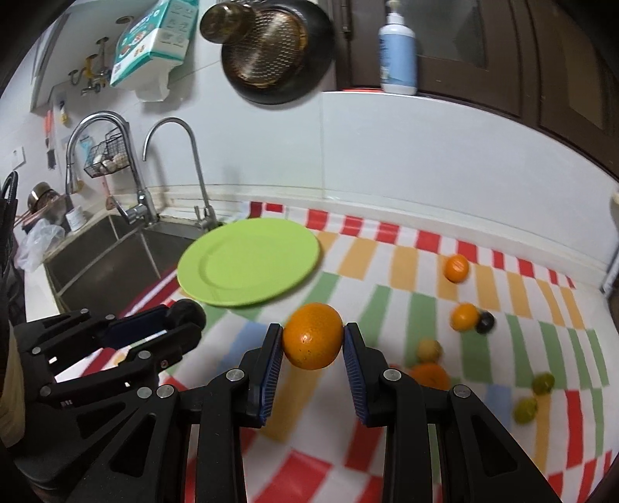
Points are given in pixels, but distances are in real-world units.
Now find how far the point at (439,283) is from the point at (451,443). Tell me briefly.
Roughly 0.293 metres.

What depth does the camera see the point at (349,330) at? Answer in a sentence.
The camera is 0.108 metres from the point at (349,330).

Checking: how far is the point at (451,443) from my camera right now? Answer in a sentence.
The camera is 0.047 metres from the point at (451,443).

